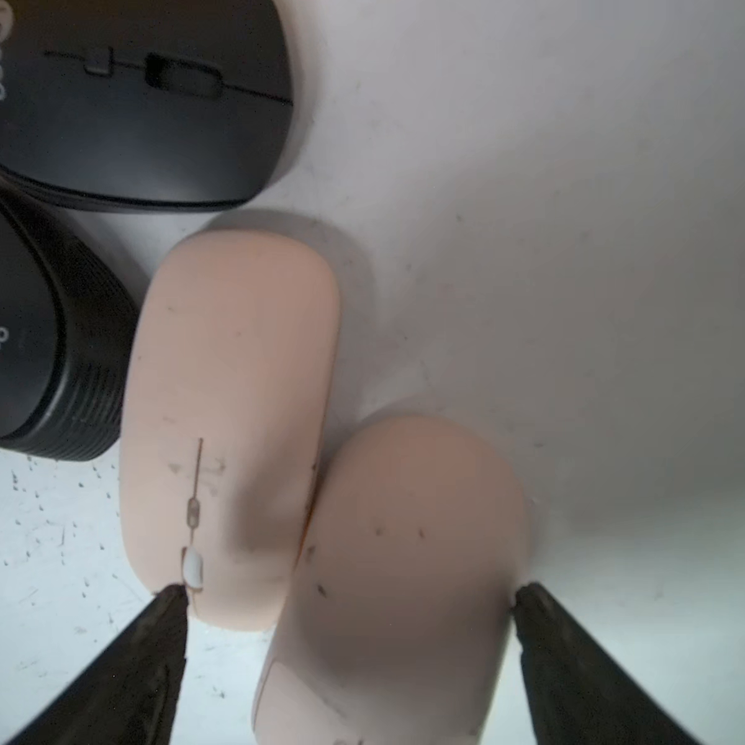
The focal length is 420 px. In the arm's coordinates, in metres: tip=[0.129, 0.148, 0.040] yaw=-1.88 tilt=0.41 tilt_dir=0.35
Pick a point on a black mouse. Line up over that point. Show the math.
Black mouse: at (122, 104)
Spot straight below the gripper: (382, 532)
Offset right in the picture ≈ -0.058 m
Offset up in the picture ≈ 0.107 m
Picture right, in the arm's axes = (cos(yaw), sin(yaw)) = (cos(-1.88), sin(-1.88)) = (-0.304, -0.953)
Picture up, in the arm's axes = (-sin(yaw), cos(yaw)) = (0.953, -0.304)
Move = offset right × picture right + offset up × picture up = -0.058 × (-0.304, -0.953) + 0.107 × (0.953, -0.304) = (0.120, 0.023) m
Target = tip + move = (0.129, 0.148) + (0.120, 0.023) = (0.249, 0.171) m
Length of the move = √(0.120² + 0.023²) = 0.122 m
Lined up before the move (within 0.02 m)? 0.122 ≥ 0.02, so no
